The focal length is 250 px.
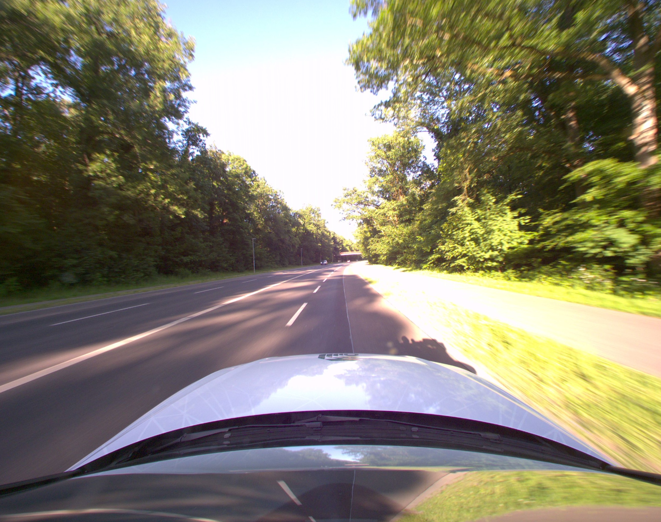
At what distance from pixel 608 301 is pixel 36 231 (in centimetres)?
2651

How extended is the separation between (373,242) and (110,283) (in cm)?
4161

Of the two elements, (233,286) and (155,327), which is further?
(233,286)

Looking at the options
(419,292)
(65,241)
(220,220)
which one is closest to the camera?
(419,292)

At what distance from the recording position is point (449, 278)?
16182 millimetres

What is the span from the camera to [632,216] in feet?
24.2

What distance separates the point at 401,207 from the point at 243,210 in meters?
25.6

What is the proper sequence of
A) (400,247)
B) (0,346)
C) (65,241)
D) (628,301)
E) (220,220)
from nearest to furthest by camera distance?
(0,346)
(628,301)
(65,241)
(400,247)
(220,220)

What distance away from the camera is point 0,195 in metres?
11.9

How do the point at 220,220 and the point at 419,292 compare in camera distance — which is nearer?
the point at 419,292

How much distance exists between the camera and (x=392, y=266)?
38.8 metres

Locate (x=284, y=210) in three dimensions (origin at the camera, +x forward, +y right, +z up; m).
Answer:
(63.27, -12.93, 12.28)

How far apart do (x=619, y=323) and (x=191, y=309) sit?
36.1ft

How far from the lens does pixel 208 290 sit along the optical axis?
43.8ft

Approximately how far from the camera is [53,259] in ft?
47.1

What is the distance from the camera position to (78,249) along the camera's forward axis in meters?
15.3

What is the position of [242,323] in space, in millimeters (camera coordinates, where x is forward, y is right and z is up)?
(6166, -2314, -1571)

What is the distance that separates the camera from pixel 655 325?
4.88 m

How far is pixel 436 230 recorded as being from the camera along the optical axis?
79.5 feet

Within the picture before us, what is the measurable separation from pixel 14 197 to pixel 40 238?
5.73 m

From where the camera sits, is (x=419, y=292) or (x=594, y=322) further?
(x=419, y=292)

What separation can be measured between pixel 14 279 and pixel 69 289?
241 cm

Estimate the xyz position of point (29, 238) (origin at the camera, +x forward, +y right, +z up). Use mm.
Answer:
(12520, -15458, 1057)
